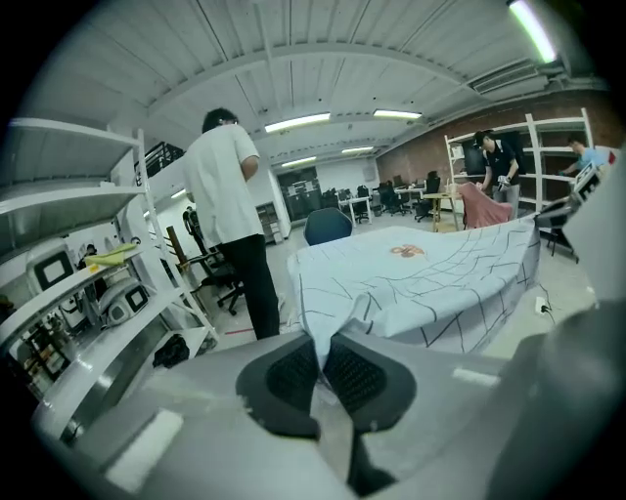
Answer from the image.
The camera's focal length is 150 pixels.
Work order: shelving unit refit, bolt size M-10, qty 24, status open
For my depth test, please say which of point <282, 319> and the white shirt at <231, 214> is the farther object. Point <282, 319>, I'd say.
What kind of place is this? It's an indoor workshop or lab-style office with metal shelving, desks and chairs.
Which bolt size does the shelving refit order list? M-10
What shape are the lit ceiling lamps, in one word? Rectangular
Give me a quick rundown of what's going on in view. A gripper with dark pads is holding a pale cloth with a dark line pattern that stretches out in front of it. One person stands to the left by white shelves, and others are working near shelving on the right. Desks and office chairs fill the back of the room.
